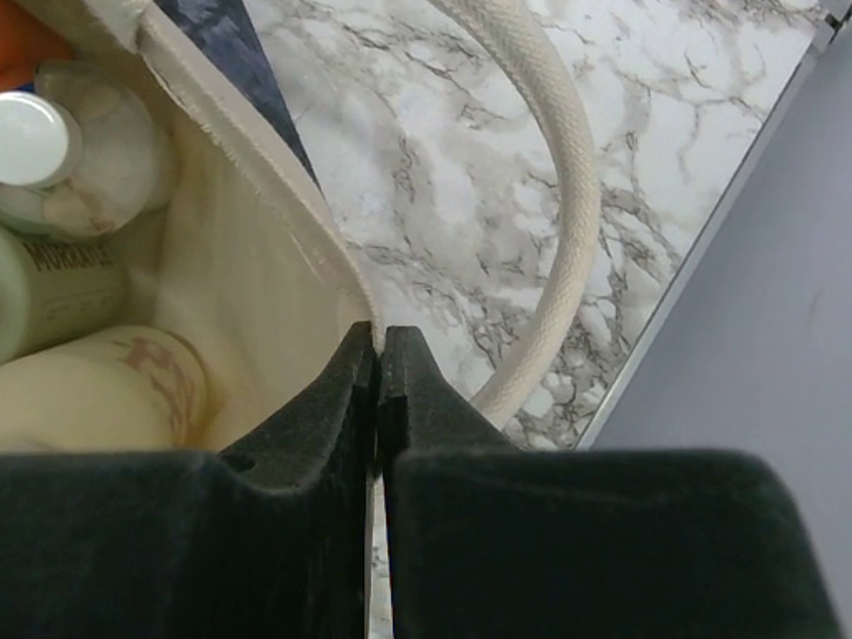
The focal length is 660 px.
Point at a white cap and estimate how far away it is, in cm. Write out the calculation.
Pixel: (22, 140)
Opposite edges: (22, 92), (22, 185)
Size in pixels = 185 - 92 = 93 px
Real size: about 2.9 cm
Distance from the camera = focal length * real size / size in pixels = 660 * 2.9 / 93 = 20.6 cm
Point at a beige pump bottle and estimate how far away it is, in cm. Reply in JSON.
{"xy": [118, 390], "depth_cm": 28.1}
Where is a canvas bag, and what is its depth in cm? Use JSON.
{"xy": [255, 278], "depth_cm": 36.2}
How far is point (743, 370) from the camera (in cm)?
43.2
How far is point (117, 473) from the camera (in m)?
0.034
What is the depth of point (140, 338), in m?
0.331
